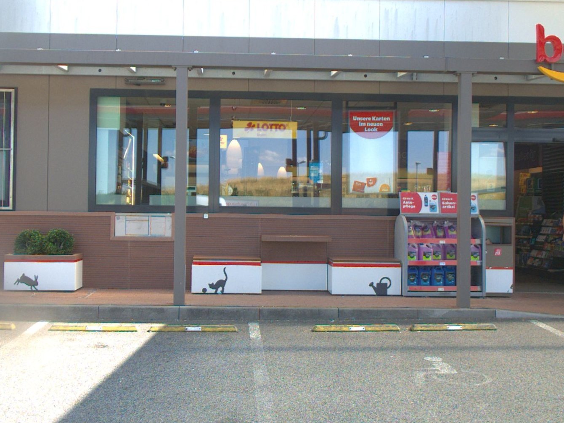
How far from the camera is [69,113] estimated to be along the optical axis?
32.9ft

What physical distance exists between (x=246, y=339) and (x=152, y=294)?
2640mm

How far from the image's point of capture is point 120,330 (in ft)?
25.0

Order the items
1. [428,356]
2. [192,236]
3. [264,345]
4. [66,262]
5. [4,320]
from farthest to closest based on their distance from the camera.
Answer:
[192,236] > [66,262] > [4,320] > [264,345] > [428,356]

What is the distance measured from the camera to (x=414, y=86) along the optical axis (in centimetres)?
1045

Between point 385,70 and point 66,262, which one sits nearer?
point 385,70

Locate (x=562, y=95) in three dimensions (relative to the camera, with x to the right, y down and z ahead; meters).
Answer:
(4.30, -1.70, 10.64)

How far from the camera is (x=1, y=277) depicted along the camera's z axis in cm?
988

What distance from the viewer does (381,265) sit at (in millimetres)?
9867

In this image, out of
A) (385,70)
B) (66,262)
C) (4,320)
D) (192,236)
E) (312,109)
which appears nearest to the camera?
(4,320)

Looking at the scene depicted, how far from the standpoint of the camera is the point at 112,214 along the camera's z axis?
10.0 meters

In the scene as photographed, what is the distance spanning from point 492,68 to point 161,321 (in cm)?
521

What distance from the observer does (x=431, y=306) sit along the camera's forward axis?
882 cm

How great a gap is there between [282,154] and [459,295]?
8.86 m

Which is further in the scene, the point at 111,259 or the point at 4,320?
the point at 111,259

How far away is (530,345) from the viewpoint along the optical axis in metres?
7.19

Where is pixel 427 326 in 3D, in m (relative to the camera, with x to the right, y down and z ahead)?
(1.66, 1.25, 7.89)

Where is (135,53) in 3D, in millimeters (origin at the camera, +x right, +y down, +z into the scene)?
(-2205, -2275, 10113)

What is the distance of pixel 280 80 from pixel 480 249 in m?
3.76

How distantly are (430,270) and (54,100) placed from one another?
6.03 meters

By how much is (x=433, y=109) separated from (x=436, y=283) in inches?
159

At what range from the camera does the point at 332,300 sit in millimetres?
9183

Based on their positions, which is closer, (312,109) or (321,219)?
(321,219)
